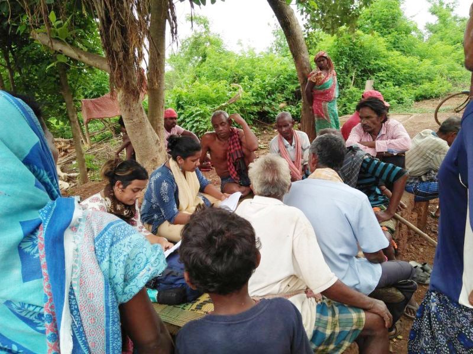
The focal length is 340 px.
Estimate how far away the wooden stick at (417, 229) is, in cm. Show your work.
Endpoints: (394, 214), (436, 245)
Actual size ≈ 47.8 cm
Size in the image = √((436 − 394)² + (245 − 214)²) = 52 px
Depth = focal length × actual size ÷ size in the image = 340 × 47.8 ÷ 52 = 312.5 cm
